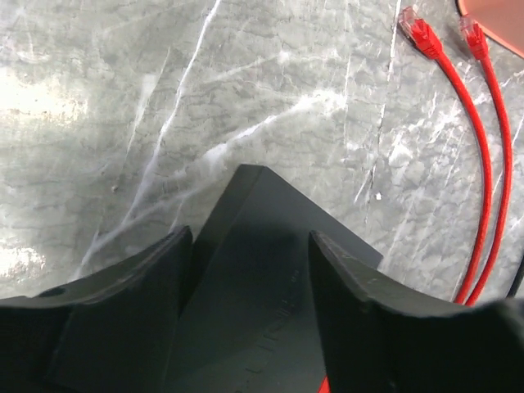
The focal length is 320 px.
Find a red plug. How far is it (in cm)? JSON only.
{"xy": [415, 28], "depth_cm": 20.8}
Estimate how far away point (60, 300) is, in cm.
6.7
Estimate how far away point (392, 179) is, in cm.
22.3
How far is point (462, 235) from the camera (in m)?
0.279
